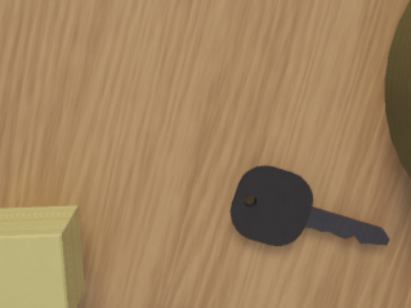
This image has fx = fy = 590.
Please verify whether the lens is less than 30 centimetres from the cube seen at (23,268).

yep

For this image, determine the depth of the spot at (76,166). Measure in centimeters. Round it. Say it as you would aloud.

nineteen centimetres

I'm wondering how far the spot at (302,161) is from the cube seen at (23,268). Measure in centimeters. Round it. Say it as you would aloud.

nine centimetres

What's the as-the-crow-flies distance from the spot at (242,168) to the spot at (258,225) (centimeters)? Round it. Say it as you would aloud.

two centimetres

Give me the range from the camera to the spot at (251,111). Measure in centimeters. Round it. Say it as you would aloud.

eighteen centimetres

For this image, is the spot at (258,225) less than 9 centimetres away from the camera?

nope

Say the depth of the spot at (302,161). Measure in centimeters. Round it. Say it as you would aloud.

nineteen centimetres

